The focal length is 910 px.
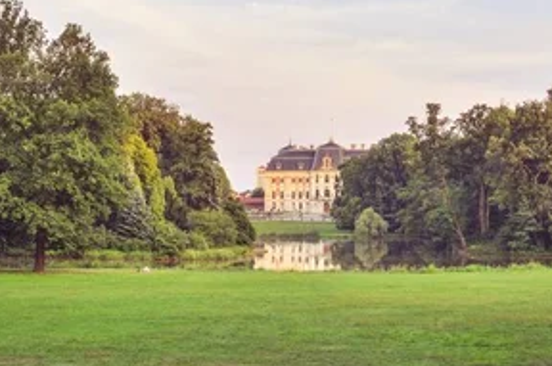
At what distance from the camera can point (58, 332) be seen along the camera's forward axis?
71.3ft

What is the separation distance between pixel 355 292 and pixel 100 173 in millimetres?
17529

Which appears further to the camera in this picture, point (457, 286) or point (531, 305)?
point (457, 286)

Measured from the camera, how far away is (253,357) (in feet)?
58.2

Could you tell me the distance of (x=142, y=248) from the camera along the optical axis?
70.7 metres

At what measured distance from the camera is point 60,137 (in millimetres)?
46478

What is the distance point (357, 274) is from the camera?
4824 centimetres

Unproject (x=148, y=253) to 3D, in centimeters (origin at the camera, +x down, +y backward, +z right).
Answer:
(539, -6973, -967)

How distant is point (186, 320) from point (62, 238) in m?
23.6

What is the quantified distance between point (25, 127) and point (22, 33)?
6350 mm

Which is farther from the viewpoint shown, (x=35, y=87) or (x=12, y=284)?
(x=35, y=87)

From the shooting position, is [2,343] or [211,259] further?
[211,259]

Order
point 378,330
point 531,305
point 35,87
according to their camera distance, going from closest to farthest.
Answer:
point 378,330
point 531,305
point 35,87

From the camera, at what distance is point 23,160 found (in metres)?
46.5

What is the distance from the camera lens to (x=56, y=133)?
47437 mm

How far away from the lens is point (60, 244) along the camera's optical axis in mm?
47610

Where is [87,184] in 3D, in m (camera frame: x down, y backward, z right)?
(0.10, -46.93, -9.61)

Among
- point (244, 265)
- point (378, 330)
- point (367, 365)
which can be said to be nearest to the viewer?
point (367, 365)

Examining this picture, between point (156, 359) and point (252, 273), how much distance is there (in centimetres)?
3133

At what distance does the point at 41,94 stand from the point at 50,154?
4.85 metres

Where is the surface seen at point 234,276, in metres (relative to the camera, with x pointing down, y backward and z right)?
(4.65, -45.12, -2.02)

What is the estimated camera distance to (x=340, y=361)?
56.5ft

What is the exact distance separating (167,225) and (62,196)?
26911 mm
